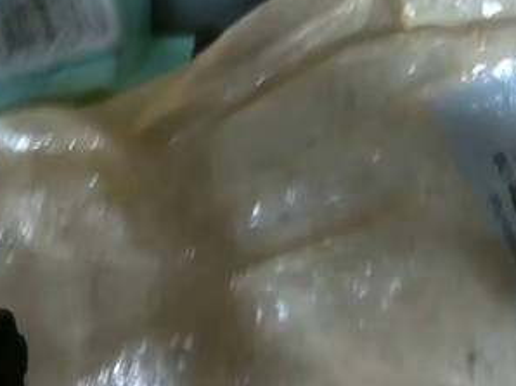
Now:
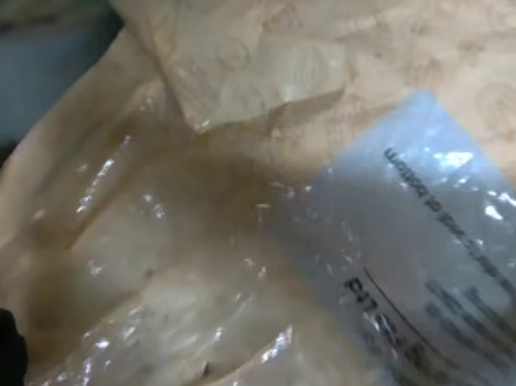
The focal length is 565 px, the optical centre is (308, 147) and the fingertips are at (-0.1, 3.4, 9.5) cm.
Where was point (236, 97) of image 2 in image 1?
[448, 5]
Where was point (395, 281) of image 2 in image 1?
out of view
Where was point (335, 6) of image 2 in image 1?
out of view
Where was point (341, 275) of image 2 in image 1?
[492, 148]
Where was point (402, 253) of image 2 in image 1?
out of view
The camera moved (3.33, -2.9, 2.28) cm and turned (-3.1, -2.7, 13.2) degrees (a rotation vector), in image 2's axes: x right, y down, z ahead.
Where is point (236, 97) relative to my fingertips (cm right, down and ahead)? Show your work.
In image 1: (448, 5)
Lens distortion: small
Without the rotation = (448, 5) rotated by (3.1, 2.7, -13.2) degrees = (438, -62)
Parallax in x = 438 − 236 = 202 px
Pixels from centre = 438 − 308 = 130 px
Depth = (focal length × move right − pixels from centre × move ahead) ÷ parallax = (565 × 3.33 − 130 × 2.28) ÷ 202 = (1881.45 − 296.4) ÷ 202 = 1585.05 ÷ 202 = 7.8 cm
Right of the camera = (x − centre x) × depth ÷ focal length = (236 − 308) × 7.8 ÷ 565 = -1.0 cm
Down from the camera = (y − centre y) × depth ÷ focal length = (97 − 147) × 7.8 ÷ 565 = -0.7 cm
Offset = (right, down, depth) − fingertips = (-1.0, -0.7, 7.8) − (-0.1, 3.4, 9.5) = (-0.9, -4.1, -1.7) cm
Would the fingertips close on that exact spot? no
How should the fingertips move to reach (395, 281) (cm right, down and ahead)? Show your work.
In image 1: out of view, so can't triangulate
Estimated depth ≈ 8.0 cm
Right of the camera = (x − centre x) × depth ÷ focal length = (395 − 308) × 8.0 ÷ 565 = 1.2 cm
Down from the camera = (y − centre y) × depth ÷ focal length = (281 − 147) × 8.0 ÷ 565 = 1.9 cm
Offset = (right, down, depth) − fingertips = (1.2, 1.9, 8.0) − (-0.1, 3.4, 9.5) = (1.3, -1.5, -1.5) cm
Would the fingertips close on that exact spot? no
